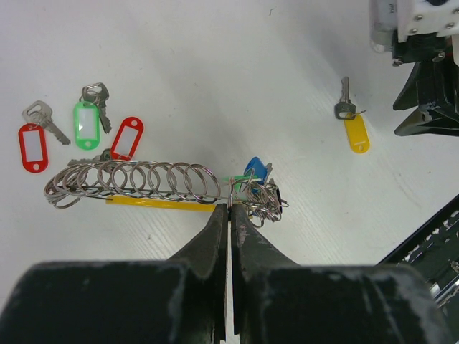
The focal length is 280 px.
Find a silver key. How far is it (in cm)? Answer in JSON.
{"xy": [345, 107], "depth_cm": 31.8}
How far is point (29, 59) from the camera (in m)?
0.28
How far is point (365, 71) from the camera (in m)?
0.33
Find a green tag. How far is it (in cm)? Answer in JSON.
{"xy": [84, 111], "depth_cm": 28.1}
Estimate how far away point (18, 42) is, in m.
0.28
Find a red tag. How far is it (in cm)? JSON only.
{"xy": [32, 142], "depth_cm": 27.5}
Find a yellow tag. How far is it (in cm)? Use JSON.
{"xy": [359, 141], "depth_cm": 31.8}
